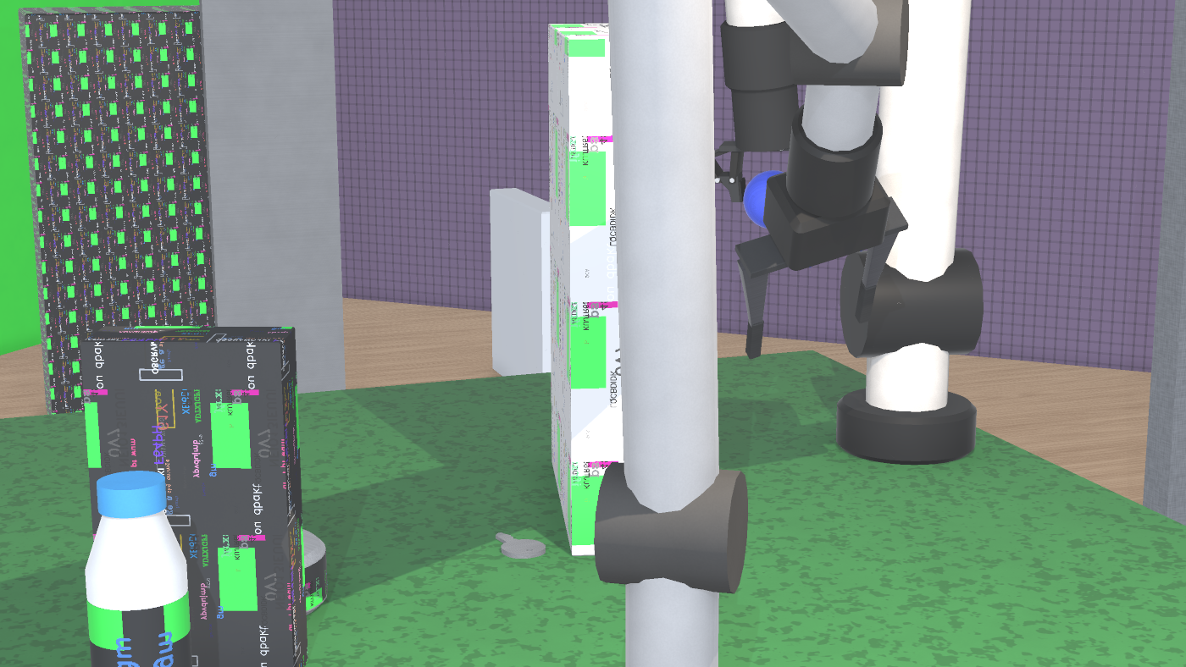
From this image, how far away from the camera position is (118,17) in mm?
3523

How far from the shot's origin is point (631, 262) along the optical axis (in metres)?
0.72

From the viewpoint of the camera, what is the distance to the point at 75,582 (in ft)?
3.48

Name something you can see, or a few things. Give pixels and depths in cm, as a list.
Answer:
- key (520, 547): 111.0 cm
- box (213, 471): 88.3 cm

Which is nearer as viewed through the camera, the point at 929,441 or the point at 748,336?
the point at 748,336

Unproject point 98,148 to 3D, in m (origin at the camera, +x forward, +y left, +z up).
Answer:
(3.561, 0.978, 0.366)

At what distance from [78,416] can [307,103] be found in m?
1.84

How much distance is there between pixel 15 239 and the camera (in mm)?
4497

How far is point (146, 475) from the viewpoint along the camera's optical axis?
0.82 metres

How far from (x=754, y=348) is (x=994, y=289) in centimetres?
333.8

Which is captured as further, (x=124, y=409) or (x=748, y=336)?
(x=748, y=336)

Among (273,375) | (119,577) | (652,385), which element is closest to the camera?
(652,385)

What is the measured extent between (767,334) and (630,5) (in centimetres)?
399.9

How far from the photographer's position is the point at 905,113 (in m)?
1.25

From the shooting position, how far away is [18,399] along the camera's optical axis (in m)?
4.05

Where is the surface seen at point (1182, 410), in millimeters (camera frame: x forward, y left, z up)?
(2390, -783, -103)

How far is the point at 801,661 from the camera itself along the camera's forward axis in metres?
0.94

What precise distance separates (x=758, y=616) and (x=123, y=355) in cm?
37.6
